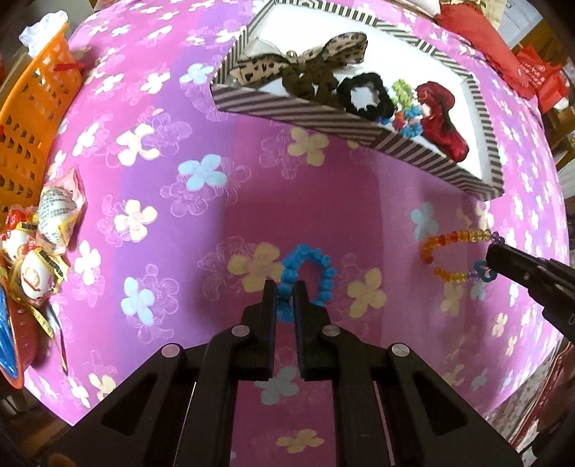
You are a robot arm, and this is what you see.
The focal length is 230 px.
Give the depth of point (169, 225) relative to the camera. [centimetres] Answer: ~16.6 centimeters
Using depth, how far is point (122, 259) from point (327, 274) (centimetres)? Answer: ~17.3 centimeters
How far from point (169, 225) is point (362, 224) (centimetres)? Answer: ~16.0 centimeters
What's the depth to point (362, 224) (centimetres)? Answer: ~18.2 centimeters
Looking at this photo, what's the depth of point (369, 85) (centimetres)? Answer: ~20.3 centimeters
